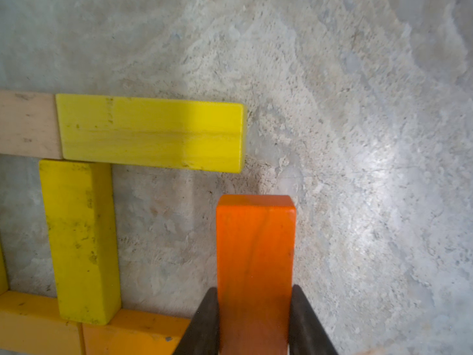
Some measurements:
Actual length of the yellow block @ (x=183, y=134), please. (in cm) Somewhere around 8.7 cm.
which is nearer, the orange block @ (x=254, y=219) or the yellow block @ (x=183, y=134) It looks like the orange block is nearer.
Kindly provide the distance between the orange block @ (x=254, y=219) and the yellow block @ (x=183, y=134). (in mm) Roughly 50 mm.
